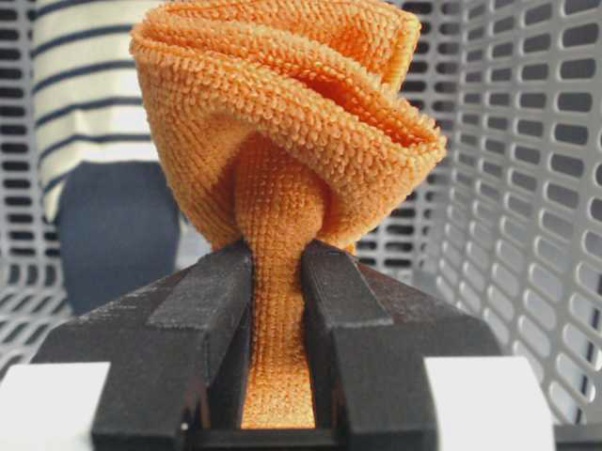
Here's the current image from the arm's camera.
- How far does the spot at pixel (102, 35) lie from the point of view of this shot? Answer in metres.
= 0.282
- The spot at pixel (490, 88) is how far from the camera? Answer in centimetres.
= 33.7
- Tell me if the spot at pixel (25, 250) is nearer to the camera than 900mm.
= yes
